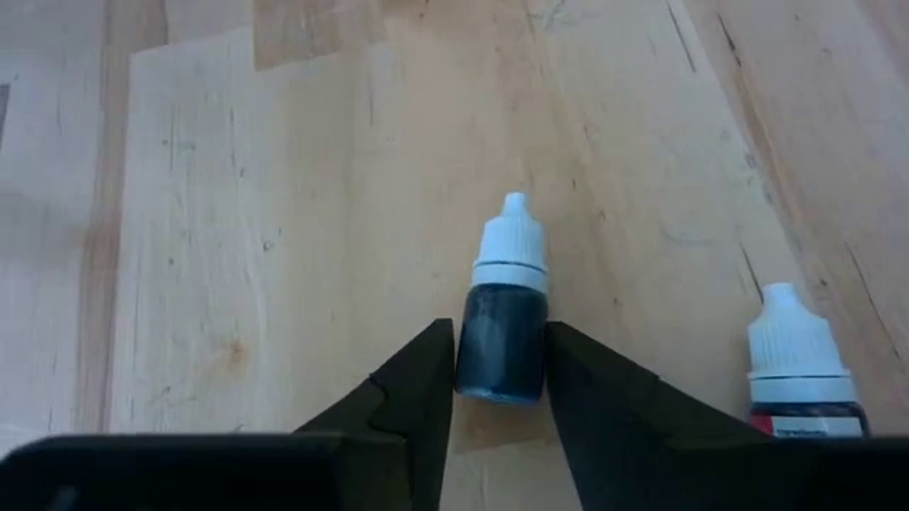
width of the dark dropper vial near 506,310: 17 mm
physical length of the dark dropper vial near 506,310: 48 mm
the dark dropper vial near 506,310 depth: 97 mm
